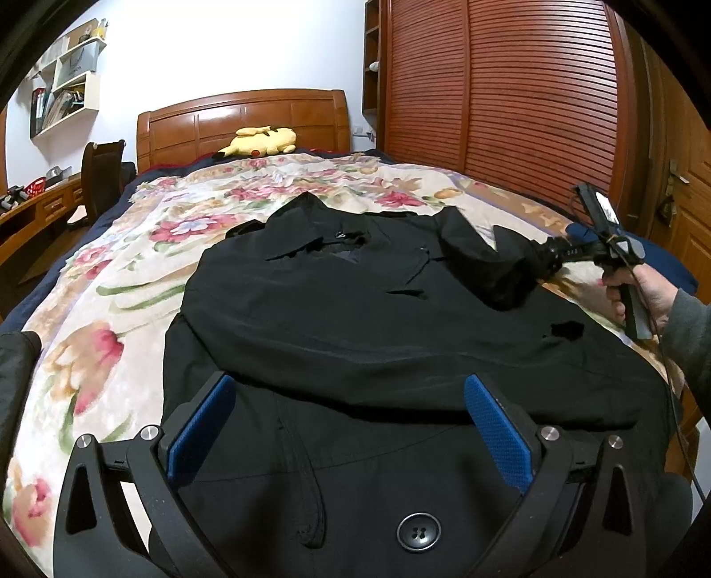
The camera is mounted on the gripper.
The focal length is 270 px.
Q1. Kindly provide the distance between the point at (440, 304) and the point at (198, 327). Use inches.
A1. 9.6 inches

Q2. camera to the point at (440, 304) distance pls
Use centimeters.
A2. 28.2 centimeters

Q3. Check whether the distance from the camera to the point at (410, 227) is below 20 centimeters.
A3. No

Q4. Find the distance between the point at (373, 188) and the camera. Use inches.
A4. 30.5 inches

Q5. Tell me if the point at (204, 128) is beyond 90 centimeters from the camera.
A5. Yes

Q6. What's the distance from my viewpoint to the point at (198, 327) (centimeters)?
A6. 22.5 centimeters

